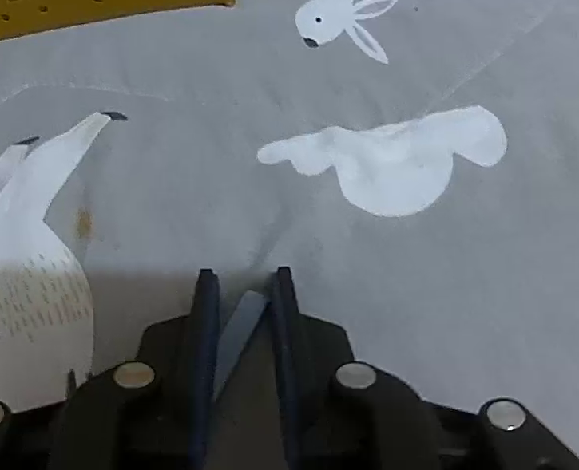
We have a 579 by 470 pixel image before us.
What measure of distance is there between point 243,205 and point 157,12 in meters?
0.110

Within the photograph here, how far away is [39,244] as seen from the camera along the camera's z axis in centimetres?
14.1

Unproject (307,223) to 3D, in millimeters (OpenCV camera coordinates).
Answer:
(5, -3, 139)

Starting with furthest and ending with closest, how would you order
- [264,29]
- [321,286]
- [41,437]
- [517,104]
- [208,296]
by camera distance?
[264,29], [517,104], [321,286], [208,296], [41,437]

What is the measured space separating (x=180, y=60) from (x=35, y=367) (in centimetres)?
12.2

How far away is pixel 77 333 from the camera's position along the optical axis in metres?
0.127

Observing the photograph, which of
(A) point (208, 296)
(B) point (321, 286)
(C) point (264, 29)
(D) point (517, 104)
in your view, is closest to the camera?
(A) point (208, 296)

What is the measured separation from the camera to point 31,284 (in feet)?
0.441

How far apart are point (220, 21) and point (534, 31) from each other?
13.0 cm

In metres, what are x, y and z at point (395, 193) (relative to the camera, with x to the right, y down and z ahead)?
(0.031, -0.012, 0.141)

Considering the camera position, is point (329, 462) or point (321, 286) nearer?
point (329, 462)

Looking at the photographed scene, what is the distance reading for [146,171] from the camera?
15.1 cm

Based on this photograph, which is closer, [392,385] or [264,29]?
[392,385]

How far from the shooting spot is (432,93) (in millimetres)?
157

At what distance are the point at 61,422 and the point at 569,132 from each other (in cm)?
16.3

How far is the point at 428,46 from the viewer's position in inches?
6.60

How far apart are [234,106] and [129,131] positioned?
37 millimetres

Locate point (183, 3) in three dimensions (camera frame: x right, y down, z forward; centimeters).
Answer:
(-4.5, -9.9, 19.1)

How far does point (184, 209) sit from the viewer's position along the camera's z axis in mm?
144

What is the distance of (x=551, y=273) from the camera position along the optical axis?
12.5cm

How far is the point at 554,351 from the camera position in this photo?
11.5 centimetres

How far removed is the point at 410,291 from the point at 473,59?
0.093m

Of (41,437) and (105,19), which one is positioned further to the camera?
(105,19)
